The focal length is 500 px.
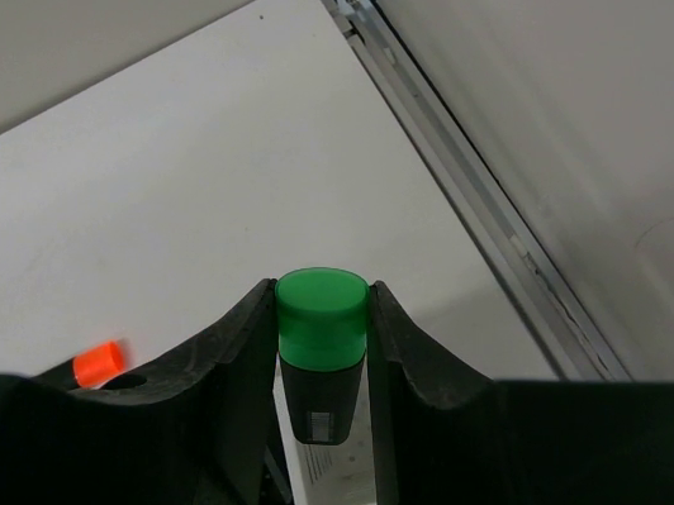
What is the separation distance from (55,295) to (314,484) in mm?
288

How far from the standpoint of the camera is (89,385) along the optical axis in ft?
1.27

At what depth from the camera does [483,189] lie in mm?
435

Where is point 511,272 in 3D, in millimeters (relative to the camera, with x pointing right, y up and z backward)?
(136, -16, -388)

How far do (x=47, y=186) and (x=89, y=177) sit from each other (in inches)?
1.63

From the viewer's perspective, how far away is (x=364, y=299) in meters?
0.14

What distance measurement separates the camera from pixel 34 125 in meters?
0.47

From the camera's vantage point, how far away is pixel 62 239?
0.43m

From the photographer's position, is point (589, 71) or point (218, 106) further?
point (218, 106)

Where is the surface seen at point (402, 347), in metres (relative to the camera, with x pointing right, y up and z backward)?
(0.012, -0.018, -0.094)

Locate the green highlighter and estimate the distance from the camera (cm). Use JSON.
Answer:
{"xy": [321, 353], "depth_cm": 13.7}

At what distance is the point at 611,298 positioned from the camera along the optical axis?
351 mm

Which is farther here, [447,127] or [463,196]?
[447,127]

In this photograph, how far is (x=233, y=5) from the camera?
462 mm

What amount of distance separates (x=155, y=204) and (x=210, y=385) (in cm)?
38.6

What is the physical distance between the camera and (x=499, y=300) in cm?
36.6

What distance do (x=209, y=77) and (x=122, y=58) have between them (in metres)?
0.09

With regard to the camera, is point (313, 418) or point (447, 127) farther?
point (447, 127)
